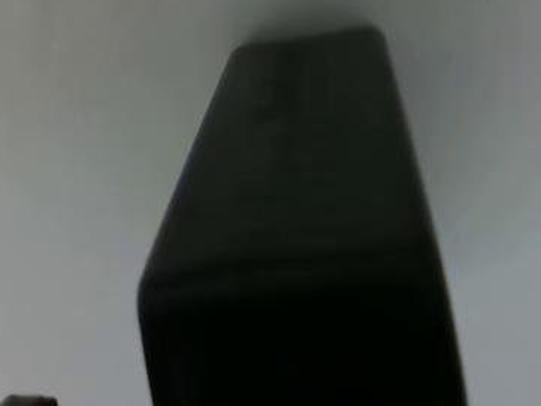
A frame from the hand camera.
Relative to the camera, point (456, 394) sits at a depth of 9 cm.
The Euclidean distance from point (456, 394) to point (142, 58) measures 12 cm.
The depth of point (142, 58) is 19 cm.
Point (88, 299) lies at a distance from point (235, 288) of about 13 cm.
